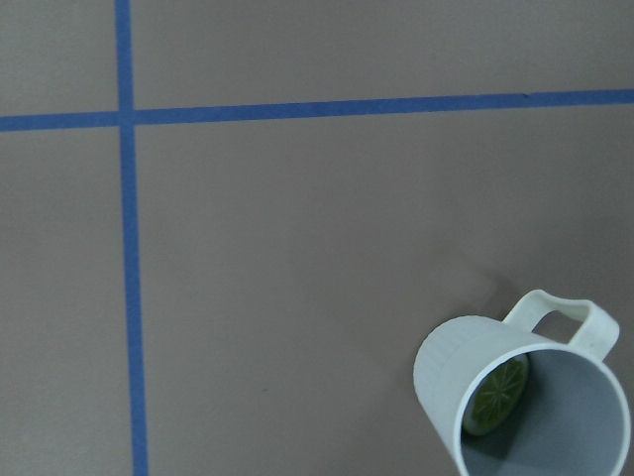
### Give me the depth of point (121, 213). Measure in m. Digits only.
0.297

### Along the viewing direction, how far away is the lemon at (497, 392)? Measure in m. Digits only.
0.283

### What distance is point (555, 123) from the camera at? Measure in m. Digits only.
0.308

